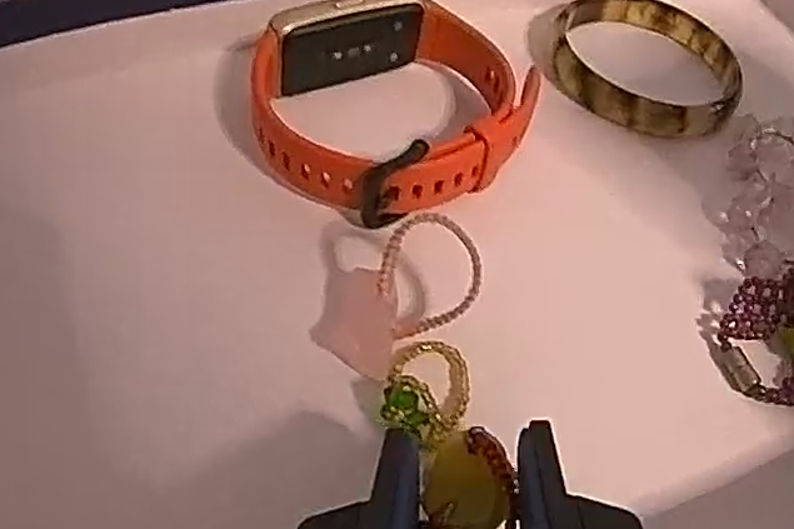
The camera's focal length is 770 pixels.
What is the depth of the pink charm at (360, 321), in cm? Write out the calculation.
True size ≈ 2.0 cm
Edge pixels: (347, 364), (377, 271)
Size in pixels = √((377 - 347)² + (364 - 271)²) = 98 px
Distance from the camera = focal length · true size / size in pixels = 770 · 2.0 / 98 = 15.7 cm
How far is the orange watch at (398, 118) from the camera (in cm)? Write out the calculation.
True size ≈ 6.7 cm
Edge pixels: (266, 29), (491, 181)
Size in pixels = √((491 - 266)² + (181 - 29)²) = 272 px
Distance from the camera = focal length · true size / size in pixels = 770 · 6.7 / 272 = 19.0 cm
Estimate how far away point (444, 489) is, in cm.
11.8
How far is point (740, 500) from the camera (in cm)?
14.4
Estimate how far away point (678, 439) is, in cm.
15.2
